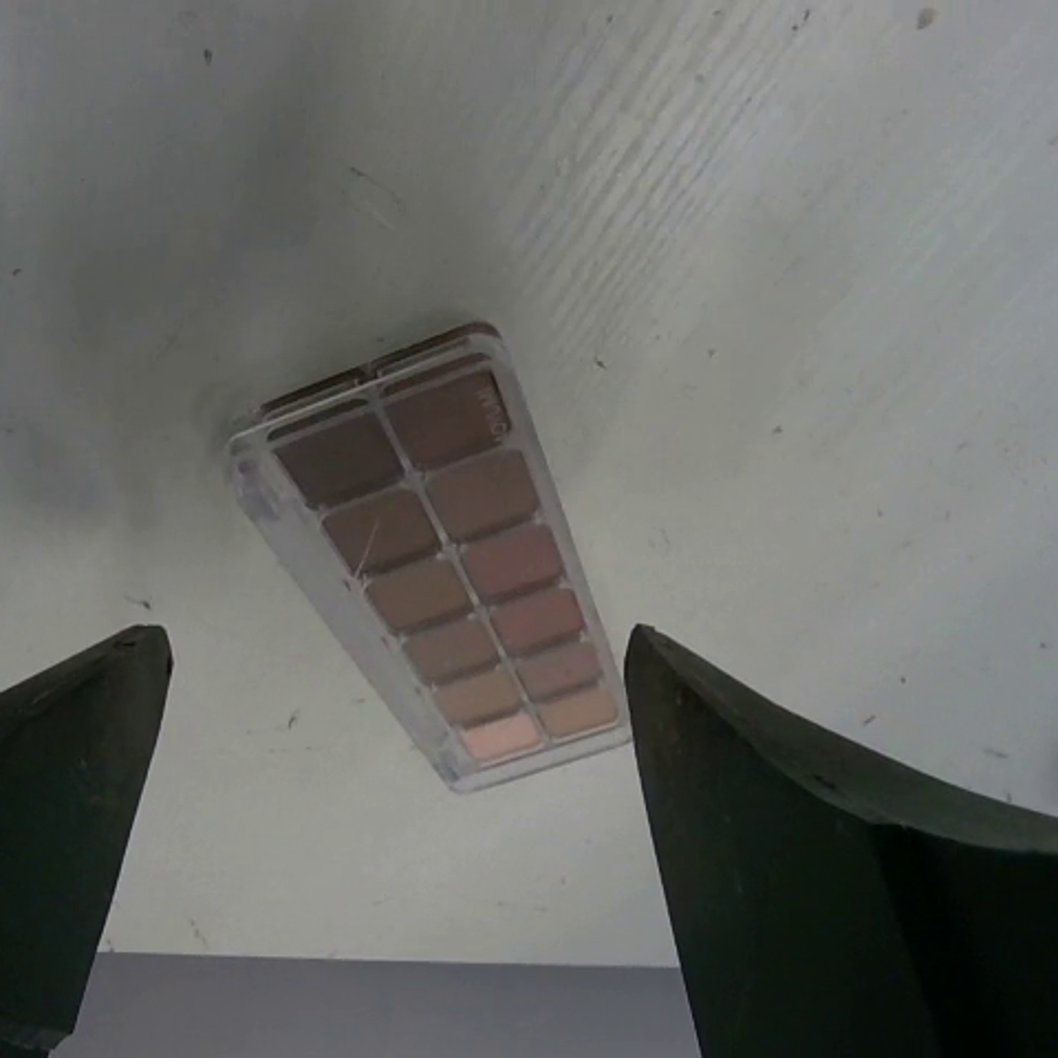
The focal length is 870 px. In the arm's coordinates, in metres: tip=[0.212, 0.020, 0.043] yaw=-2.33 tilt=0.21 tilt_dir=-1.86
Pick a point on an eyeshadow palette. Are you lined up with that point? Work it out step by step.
Eyeshadow palette: pixel (393, 479)
Where the gripper would land: (372, 526)
Gap right in the picture ≈ 0.005 m
Gap up in the picture ≈ 0.011 m
Picture right, in the arm's axes = (cos(yaw), sin(yaw)) = (cos(-2.33), sin(-2.33)) = (-0.688, -0.725)
Picture up, in the arm's axes = (-sin(yaw), cos(yaw)) = (0.725, -0.688)
Move = gap right × picture right + gap up × picture up = 0.005 × (-0.688, -0.725) + 0.011 × (0.725, -0.688) = (0.005, -0.011) m
New position = tip + move = (0.212, 0.020) + (0.005, -0.011) = (0.217, 0.009) m
Distance to move = √(0.005² + (-0.011)²) = 0.012 m
Lined up (within 0.02 m)? 0.012 < 0.02, so yes
